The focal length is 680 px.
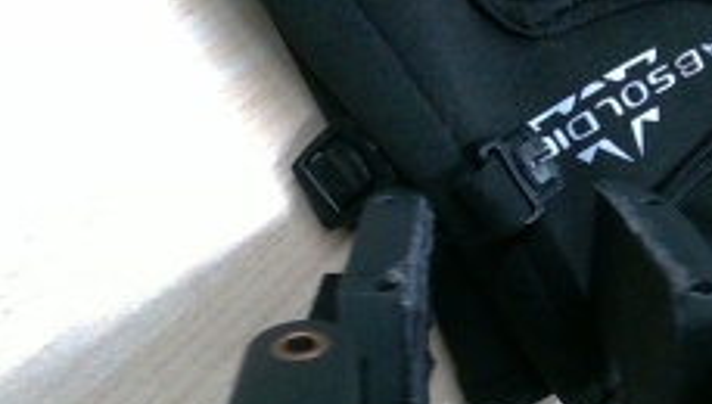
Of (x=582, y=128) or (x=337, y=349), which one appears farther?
(x=582, y=128)

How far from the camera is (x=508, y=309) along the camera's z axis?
94mm

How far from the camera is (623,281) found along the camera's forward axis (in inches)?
3.27

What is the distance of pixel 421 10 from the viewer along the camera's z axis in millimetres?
101

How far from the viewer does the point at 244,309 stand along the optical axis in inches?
4.00

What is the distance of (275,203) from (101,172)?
2.5 cm

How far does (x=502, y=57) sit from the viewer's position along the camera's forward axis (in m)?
0.113

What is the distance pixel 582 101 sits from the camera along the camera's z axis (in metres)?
0.115

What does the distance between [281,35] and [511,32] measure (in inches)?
1.49

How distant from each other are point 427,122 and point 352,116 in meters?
0.011

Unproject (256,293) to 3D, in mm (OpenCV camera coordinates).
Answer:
(-14, 14, 103)

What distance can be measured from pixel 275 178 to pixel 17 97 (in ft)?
0.120

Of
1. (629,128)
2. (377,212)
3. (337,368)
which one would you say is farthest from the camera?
(629,128)

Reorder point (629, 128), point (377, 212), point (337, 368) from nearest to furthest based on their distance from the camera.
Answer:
point (337, 368) → point (377, 212) → point (629, 128)

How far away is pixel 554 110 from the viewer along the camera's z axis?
0.121 metres

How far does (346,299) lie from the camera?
0.068 m

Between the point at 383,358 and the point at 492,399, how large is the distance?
0.042 meters

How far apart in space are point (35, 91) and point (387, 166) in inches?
1.96

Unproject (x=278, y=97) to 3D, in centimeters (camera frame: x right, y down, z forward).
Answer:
(-1.2, -1.7, 11.3)

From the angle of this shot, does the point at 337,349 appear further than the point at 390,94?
No

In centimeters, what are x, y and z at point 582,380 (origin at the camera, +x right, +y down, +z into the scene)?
(3.2, 2.6, 9.3)

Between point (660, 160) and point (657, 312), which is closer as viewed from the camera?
point (657, 312)

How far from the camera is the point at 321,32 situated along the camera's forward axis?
0.096 m
